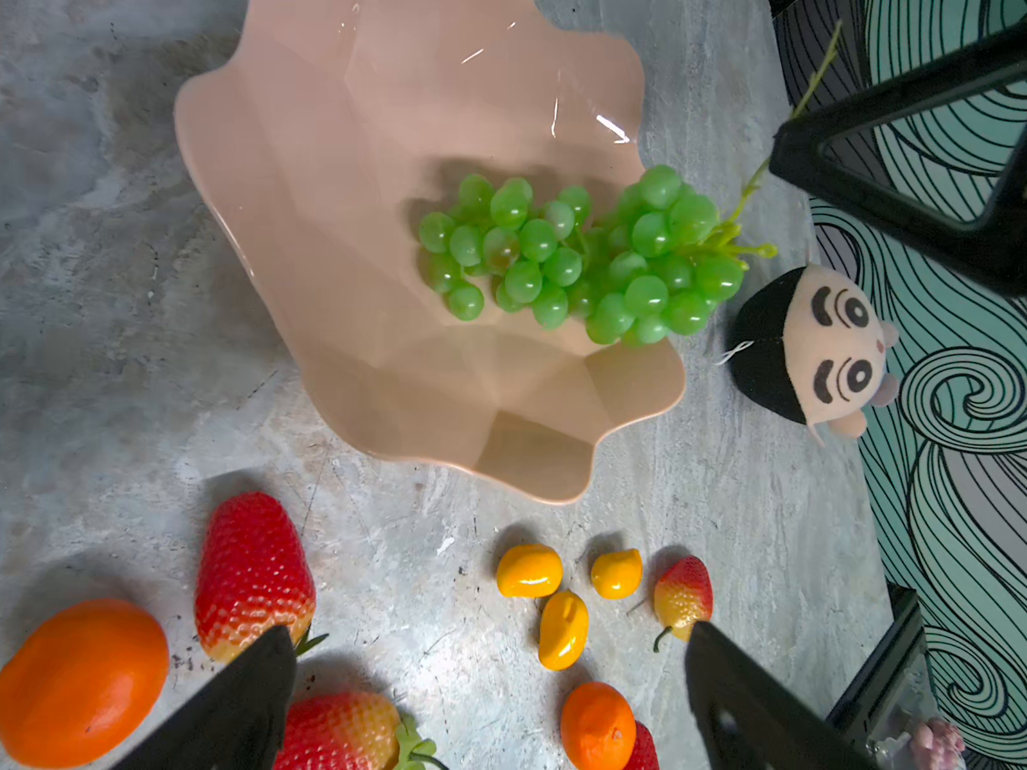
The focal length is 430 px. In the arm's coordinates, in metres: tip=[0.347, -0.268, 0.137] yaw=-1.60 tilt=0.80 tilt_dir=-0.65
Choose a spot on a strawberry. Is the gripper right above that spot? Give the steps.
Strawberry: at (254, 581)
Where the gripper would land: (351, 547)
Gap right in the image ~ -0.041 m
Gap up in the image ~ -0.003 m
Image right, in the arm's axes = (cos(yaw), sin(yaw)) = (cos(-1.60), sin(-1.60)) = (-0.029, -1.000)
Image up, in the arm's axes = (-sin(yaw), cos(yaw)) = (1.000, -0.029)
Move = gap right * image right + gap up * image up = -0.041 * (-0.029, -1.000) + (-0.003) * (1.000, -0.029) = (-0.002, 0.041) m
Target = tip + move = (0.347, -0.268) + (-0.002, 0.041) = (0.345, -0.227) m
Length of the move = sqrt((-0.002)**2 + 0.041**2) = 0.041 m
Lined up (within 0.02 m)? 0.041 >= 0.02, so no
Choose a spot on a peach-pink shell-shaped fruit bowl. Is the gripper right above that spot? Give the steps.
Peach-pink shell-shaped fruit bowl: at (366, 100)
Where the gripper would land: (351, 547)
Gap right in the image ~ -0.009 m, ignoring height (the point only appears right of the landing spot because of the viewpoint)
Gap up in the image ~ 0.198 m
Image right, in the arm's axes = (cos(yaw), sin(yaw)) = (cos(-1.60), sin(-1.60)) = (-0.029, -1.000)
Image up, in the arm's axes = (-sin(yaw), cos(yaw)) = (1.000, -0.029)
Move = gap right * image right + gap up * image up = -0.009 * (-0.029, -1.000) + 0.198 * (1.000, -0.029) = (0.198, 0.003) m
Target = tip + move = (0.347, -0.268) + (0.198, 0.003) = (0.545, -0.265) m
Length of the move = sqrt(0.198**2 + 0.003**2) = 0.198 m
Lined up (within 0.02 m)? 0.198 >= 0.02, so no
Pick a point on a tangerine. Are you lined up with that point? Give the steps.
Tangerine: at (74, 693)
Where the gripper would land: (351, 547)
Gap right in the image ~ -0.087 m
Gap up in the image ~ -0.028 m
Image right, in the arm's axes = (cos(yaw), sin(yaw)) = (cos(-1.60), sin(-1.60)) = (-0.029, -1.000)
Image up, in the arm's axes = (-sin(yaw), cos(yaw)) = (1.000, -0.029)
Move = gap right * image right + gap up * image up = -0.087 * (-0.029, -1.000) + (-0.028) * (1.000, -0.029) = (-0.025, 0.088) m
Target = tip + move = (0.347, -0.268) + (-0.025, 0.088) = (0.322, -0.180) m
Length of the move = sqrt((-0.025)**2 + 0.088**2) = 0.091 m
Lined up (within 0.02 m)? 0.091 >= 0.02, so no
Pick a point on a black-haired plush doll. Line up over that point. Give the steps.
Black-haired plush doll: at (811, 362)
Where the gripper would land: (351, 547)
Gap right in the image ~ 0.310 m
Gap up in the image ~ 0.106 m
Image right, in the arm's axes = (cos(yaw), sin(yaw)) = (cos(-1.60), sin(-1.60)) = (-0.029, -1.000)
Image up, in the arm's axes = (-sin(yaw), cos(yaw)) = (1.000, -0.029)
Move = gap right * image right + gap up * image up = 0.310 * (-0.029, -1.000) + 0.106 * (1.000, -0.029) = (0.097, -0.313) m
Target = tip + move = (0.347, -0.268) + (0.097, -0.313) = (0.444, -0.581) m
Length of the move = sqrt(0.097**2 + (-0.313)**2) = 0.328 m
Already lined up (within 0.02 m)? 0.328 >= 0.02, so no
